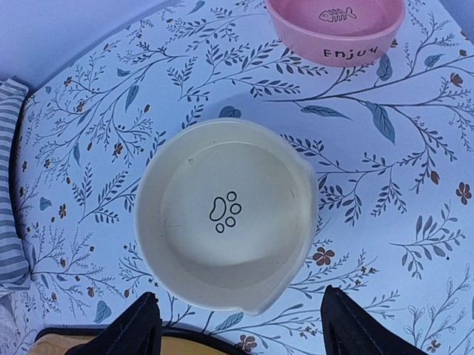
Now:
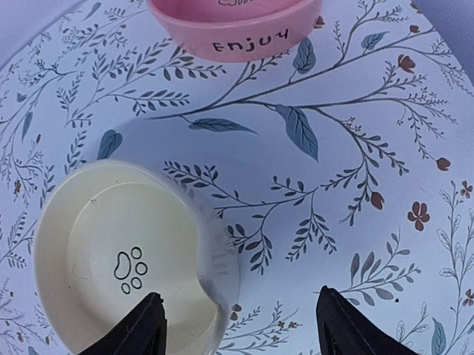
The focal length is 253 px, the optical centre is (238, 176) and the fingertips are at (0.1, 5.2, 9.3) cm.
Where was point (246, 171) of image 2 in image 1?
[344, 147]
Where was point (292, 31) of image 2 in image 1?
[379, 48]
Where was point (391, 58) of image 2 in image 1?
[445, 75]
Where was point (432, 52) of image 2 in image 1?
out of view
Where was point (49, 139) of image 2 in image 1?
[161, 109]
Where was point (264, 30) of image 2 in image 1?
[363, 46]
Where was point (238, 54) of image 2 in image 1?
[339, 60]
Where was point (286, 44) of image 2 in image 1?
[373, 58]
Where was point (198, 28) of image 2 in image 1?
[316, 37]
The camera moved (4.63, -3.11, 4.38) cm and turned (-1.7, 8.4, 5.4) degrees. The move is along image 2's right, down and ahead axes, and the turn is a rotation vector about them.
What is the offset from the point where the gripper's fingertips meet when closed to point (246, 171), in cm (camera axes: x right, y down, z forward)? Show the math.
Same point in image 1: (344, 147)
Lens distortion: too large to triangulate
Depth by eye ≈ 14.4 cm
Right of the camera = (x - centre x) × depth / focal length = (246 - 238) × 14.4 / 253 = 0.5 cm
Down from the camera = (y - centre y) × depth / focal length = (171 - 176) × 14.4 / 253 = -0.3 cm
Offset = (right, down, depth) - fingertips = (0.5, -0.3, 14.4) - (0.1, 5.2, 9.3) = (0.4, -5.5, 5.1) cm
Between the fingers? no
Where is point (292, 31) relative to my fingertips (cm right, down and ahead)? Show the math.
Same point in image 1: (379, 48)
Lens distortion: too large to triangulate
Depth by eye ≈ 13.3 cm
Right of the camera ≈ 3.3 cm
Down from the camera ≈ -8.7 cm
Offset = (right, down, depth) - fingertips = (3.3, -8.7, 13.3) - (0.1, 5.2, 9.3) = (3.2, -13.9, 4.0) cm
Between the fingers? no
